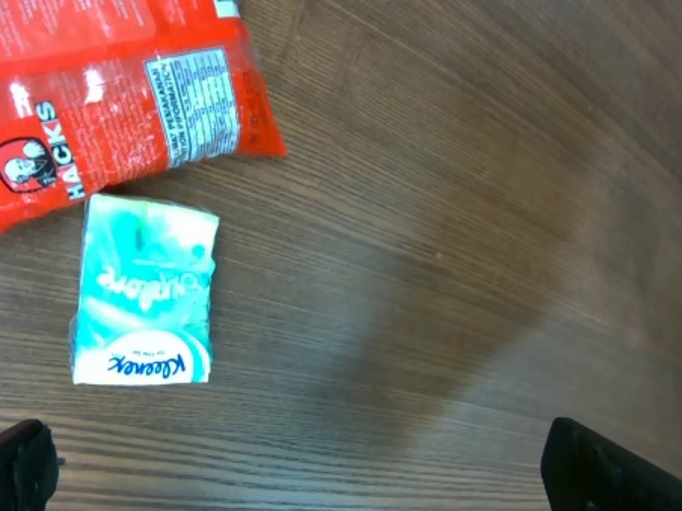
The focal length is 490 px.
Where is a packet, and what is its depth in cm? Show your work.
Position in the image: (139, 329)
Opposite edges: (140, 383), (148, 201)
Span in the image = sqrt((148 - 140)^2 + (383 - 201)^2) = 182 px
True span: about 7.1 cm
Distance = focal length * true span / span in the image = 490 * 7.1 / 182 = 19.1 cm
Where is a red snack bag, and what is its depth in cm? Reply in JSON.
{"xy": [55, 97], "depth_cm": 15.9}
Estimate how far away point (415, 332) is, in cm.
30.1
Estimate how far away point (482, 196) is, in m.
0.311
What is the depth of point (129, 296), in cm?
18.5
